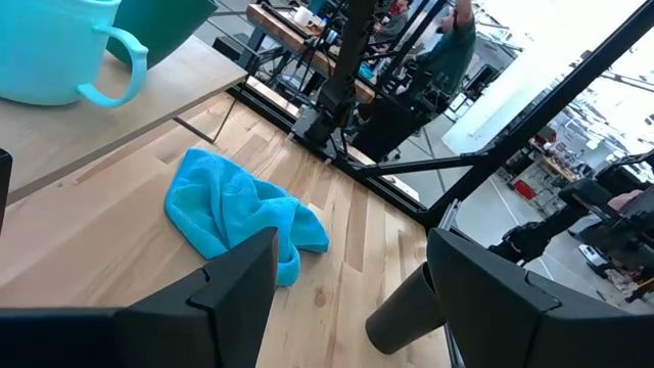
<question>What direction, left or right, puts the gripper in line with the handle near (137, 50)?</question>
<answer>left</answer>
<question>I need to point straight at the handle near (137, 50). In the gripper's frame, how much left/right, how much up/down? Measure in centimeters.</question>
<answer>left by 14.1 cm, up by 6.6 cm</answer>
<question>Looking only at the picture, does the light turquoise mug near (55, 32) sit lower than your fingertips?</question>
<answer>no</answer>
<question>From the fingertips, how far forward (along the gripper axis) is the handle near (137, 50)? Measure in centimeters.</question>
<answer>14.4 cm</answer>
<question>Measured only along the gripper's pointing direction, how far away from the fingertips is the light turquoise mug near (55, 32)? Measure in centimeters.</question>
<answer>12.6 cm</answer>
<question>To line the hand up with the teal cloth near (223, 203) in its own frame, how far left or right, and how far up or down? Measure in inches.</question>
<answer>left by 6.1 in, down by 4.7 in</answer>
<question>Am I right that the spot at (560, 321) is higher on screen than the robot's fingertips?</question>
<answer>no</answer>
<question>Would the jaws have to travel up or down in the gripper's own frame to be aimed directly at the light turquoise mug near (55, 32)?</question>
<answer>up</answer>
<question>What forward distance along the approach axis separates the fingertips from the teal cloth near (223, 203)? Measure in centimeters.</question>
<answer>31.7 cm</answer>
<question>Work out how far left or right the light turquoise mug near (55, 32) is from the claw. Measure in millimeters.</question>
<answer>left by 180 mm</answer>
